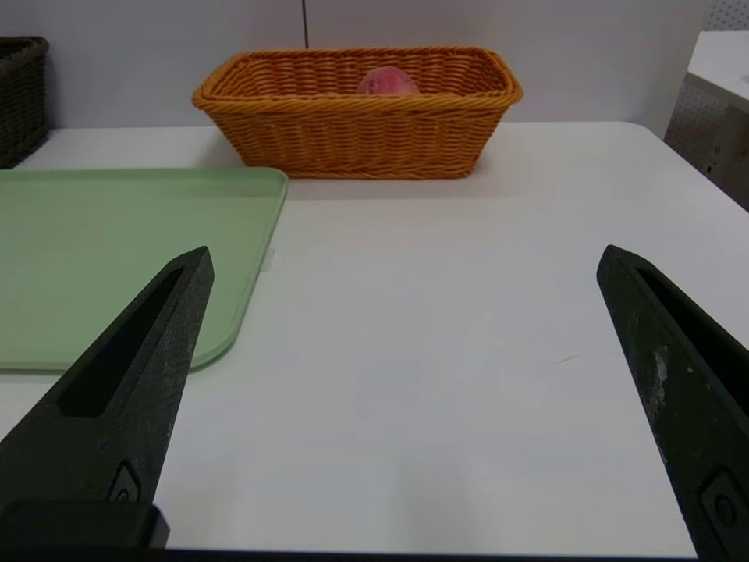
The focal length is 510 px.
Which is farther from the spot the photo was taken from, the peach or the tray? the peach
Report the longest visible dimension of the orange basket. ~0.260 meters
